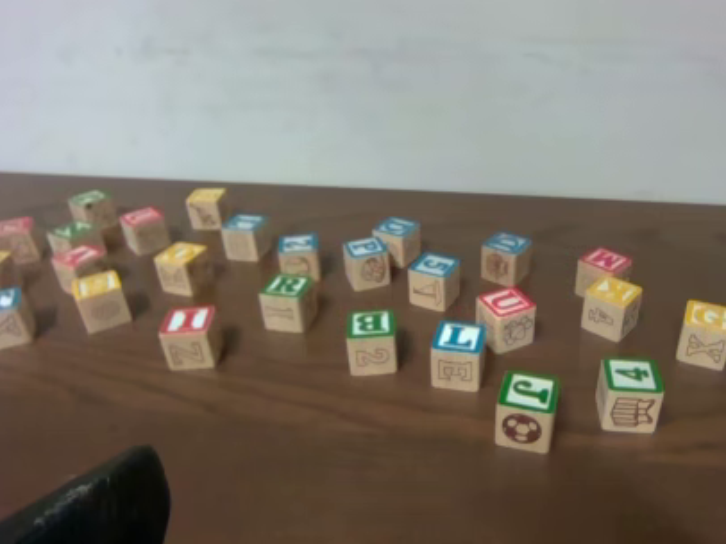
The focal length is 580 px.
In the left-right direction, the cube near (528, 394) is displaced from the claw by 1.7 in right.
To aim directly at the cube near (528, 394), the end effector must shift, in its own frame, down.
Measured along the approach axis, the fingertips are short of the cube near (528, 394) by 7.4 in.
